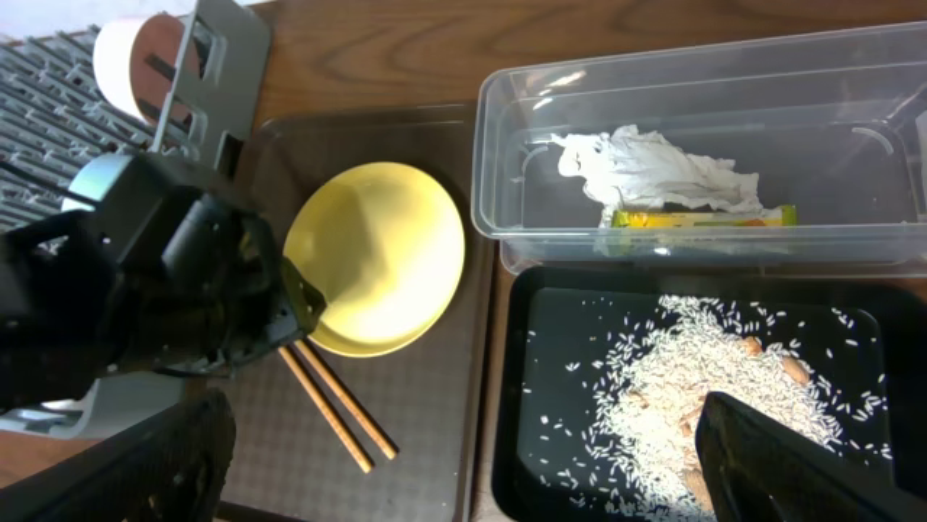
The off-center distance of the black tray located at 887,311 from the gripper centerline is 29.7 centimetres to the right.
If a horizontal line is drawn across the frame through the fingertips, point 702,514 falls below it.
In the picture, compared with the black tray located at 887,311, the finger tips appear lower.
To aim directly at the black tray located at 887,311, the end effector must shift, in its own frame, down.
